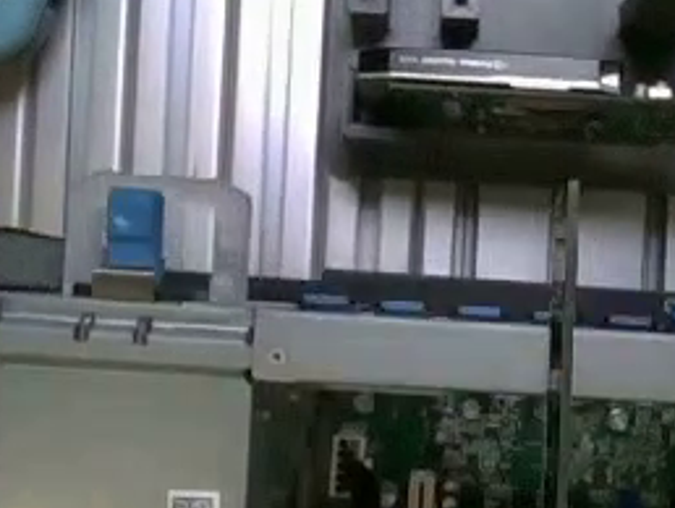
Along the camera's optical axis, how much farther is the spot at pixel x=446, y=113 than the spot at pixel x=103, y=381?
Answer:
11.5 cm
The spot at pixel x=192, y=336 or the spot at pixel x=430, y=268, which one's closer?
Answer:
The spot at pixel x=192, y=336
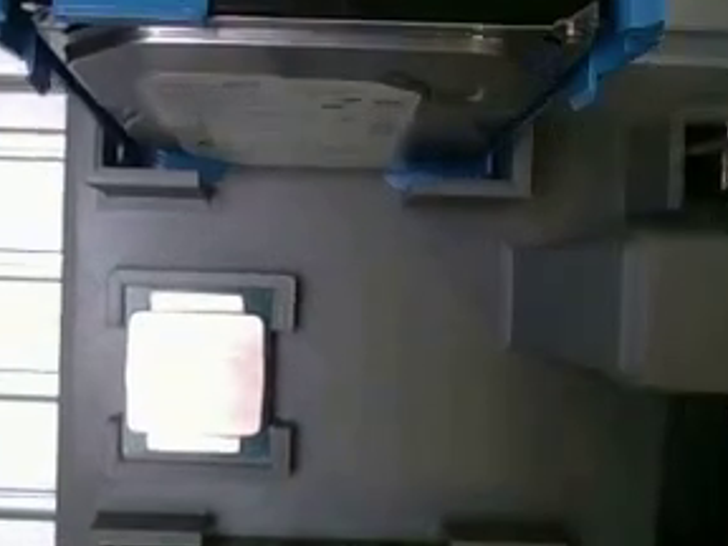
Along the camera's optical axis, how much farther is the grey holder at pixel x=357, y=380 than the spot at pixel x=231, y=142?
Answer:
4.8 cm
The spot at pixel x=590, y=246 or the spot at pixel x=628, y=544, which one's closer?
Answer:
The spot at pixel x=590, y=246
